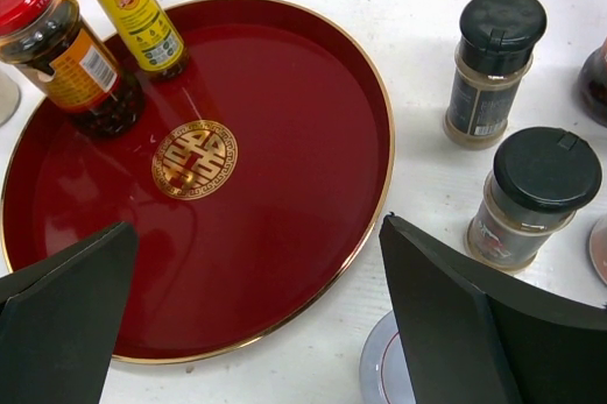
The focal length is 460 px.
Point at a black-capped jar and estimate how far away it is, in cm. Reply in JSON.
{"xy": [505, 21], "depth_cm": 23.0}
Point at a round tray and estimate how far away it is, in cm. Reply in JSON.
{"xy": [274, 122], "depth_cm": 35.4}
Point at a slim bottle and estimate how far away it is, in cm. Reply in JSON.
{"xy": [147, 32], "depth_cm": 35.4}
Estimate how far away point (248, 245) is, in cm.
31.1
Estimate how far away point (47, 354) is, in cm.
9.0
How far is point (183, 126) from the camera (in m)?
0.373
